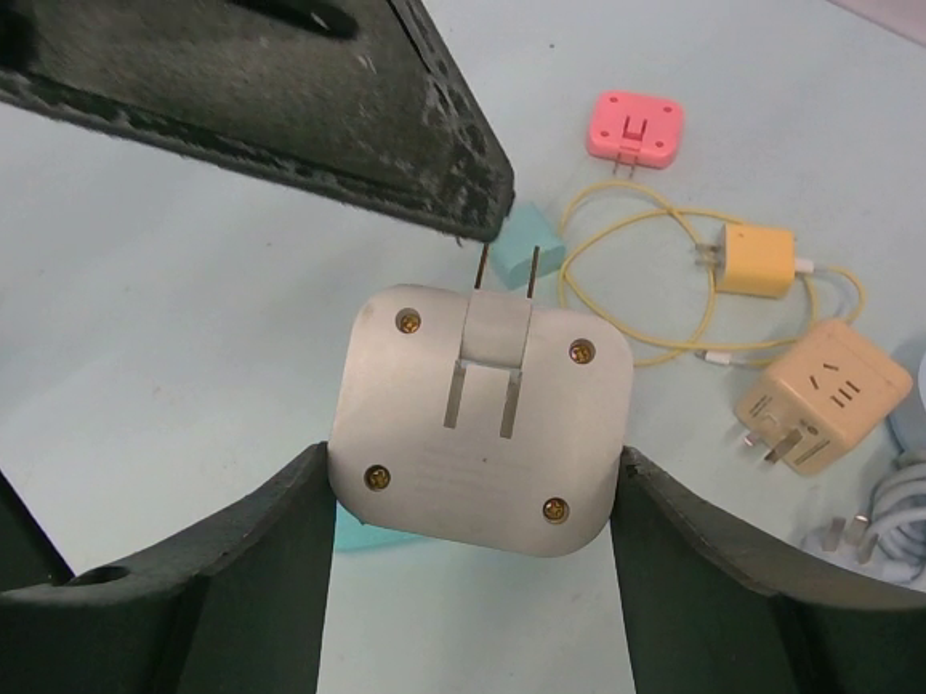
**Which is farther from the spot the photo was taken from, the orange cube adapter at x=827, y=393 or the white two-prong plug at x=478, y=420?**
The farther one is the orange cube adapter.

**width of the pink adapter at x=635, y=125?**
Approximately 6.5 centimetres.

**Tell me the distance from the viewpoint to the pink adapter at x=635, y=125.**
Roughly 45.1 centimetres.

